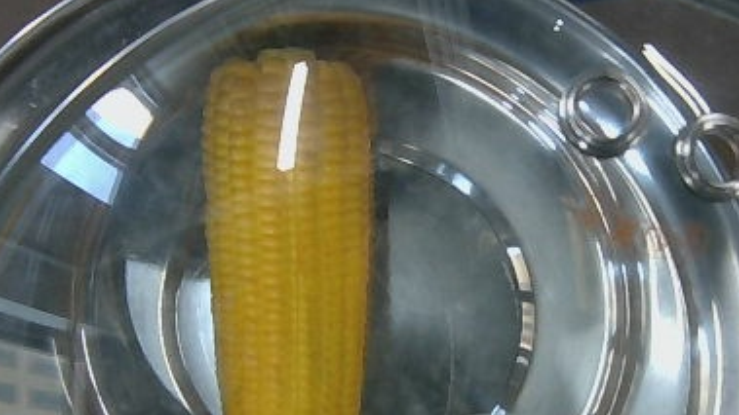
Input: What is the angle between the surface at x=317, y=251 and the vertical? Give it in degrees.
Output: 65
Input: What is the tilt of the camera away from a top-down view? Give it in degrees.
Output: 9
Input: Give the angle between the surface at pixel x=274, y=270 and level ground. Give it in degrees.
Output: 4
